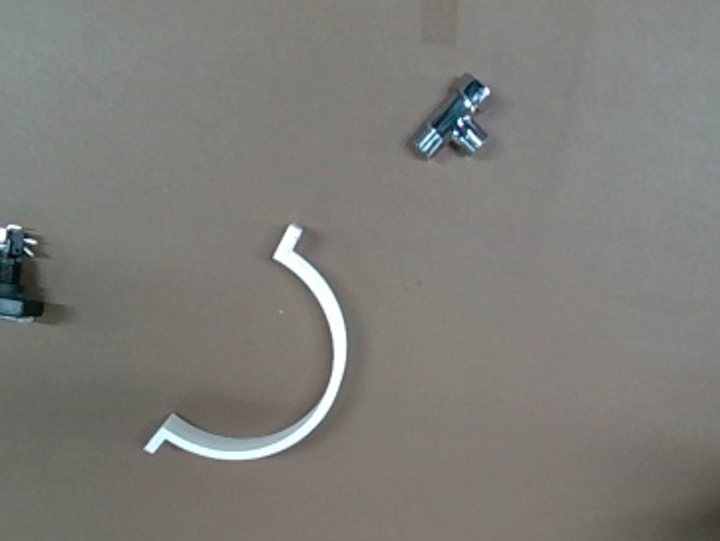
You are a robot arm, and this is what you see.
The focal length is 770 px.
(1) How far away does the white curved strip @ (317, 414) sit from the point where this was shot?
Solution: 55.3 centimeters
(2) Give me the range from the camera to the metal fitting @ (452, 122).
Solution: 52.3 centimeters
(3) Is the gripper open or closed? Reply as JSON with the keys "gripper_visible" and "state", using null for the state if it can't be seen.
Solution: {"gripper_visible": false, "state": null}
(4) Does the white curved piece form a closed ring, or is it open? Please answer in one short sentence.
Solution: It is open, with a wide gap between its two ends.
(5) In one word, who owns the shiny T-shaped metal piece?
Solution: Unknown
